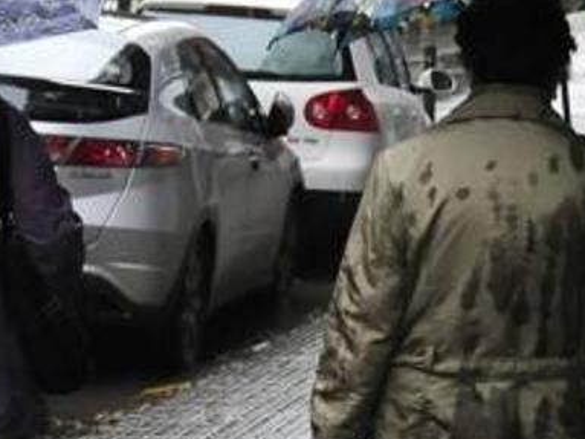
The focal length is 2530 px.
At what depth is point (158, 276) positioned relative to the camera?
36.6 ft

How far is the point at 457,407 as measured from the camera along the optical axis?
15.6 ft

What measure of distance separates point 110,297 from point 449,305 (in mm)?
6333

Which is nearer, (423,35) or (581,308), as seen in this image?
(581,308)

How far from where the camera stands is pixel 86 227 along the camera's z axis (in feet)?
35.4

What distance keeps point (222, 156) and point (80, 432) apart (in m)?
2.23

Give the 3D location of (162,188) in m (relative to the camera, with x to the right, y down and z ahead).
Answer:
(-0.57, -0.13, 11.09)

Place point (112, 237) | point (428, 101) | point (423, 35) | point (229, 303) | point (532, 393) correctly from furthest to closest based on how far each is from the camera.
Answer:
point (423, 35), point (428, 101), point (229, 303), point (112, 237), point (532, 393)

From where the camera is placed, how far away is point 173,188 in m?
11.2

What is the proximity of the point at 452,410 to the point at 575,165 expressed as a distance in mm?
530

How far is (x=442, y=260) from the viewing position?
478cm

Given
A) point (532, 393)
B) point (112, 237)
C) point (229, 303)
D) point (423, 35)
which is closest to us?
point (532, 393)

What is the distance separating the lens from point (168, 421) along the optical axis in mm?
10485

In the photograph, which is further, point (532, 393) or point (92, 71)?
point (92, 71)

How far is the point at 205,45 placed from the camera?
12.6 meters

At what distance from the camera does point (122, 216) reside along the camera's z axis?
10.9m

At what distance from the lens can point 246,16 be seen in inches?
618

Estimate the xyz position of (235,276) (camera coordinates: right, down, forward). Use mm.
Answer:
(-285, 285, 12784)

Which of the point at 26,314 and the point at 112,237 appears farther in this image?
the point at 112,237

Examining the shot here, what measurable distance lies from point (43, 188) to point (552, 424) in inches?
47.6

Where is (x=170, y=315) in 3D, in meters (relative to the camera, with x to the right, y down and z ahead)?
(-0.55, 0.43, 11.44)

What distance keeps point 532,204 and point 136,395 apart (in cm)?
663

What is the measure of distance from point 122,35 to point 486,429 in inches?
276
